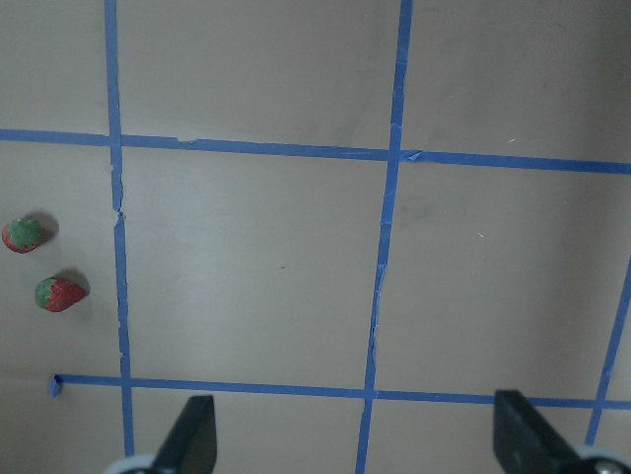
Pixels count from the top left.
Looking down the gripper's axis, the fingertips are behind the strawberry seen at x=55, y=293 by 24cm.
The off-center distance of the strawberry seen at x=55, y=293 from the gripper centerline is 24cm left.
